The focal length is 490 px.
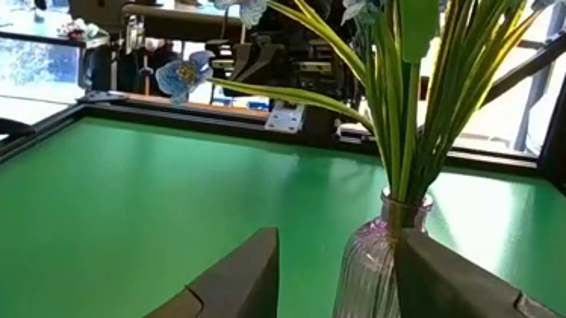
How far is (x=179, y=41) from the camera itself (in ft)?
3.604

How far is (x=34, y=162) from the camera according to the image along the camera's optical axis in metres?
0.578

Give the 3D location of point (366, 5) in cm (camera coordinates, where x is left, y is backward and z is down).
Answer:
(-4.0, -23.0, -7.2)

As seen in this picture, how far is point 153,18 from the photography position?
1073 mm

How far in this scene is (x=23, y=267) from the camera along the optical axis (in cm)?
39.4

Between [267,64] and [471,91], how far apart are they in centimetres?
33.8

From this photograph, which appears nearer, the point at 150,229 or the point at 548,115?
the point at 150,229

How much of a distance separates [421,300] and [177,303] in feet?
0.142

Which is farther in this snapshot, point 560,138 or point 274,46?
point 560,138

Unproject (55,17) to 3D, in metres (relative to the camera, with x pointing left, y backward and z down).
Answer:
(0.996, -2.162, -0.620)

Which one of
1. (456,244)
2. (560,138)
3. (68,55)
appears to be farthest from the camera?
(68,55)

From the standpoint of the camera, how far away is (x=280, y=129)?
0.747 m

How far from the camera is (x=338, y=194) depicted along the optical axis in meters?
0.593

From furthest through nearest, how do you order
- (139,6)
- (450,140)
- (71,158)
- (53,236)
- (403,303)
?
(139,6)
(71,158)
(53,236)
(450,140)
(403,303)

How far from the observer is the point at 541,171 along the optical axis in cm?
72.5

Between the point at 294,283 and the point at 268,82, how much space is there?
242 mm

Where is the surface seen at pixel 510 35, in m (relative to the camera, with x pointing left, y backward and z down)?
(-0.111, -0.235, -0.060)

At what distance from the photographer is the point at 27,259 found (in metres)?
0.403

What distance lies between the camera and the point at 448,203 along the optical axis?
60.8 cm

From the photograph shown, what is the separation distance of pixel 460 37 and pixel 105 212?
15.01 inches

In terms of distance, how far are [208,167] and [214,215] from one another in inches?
4.89

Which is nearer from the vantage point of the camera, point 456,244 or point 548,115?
point 456,244

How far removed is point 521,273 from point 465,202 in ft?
0.501
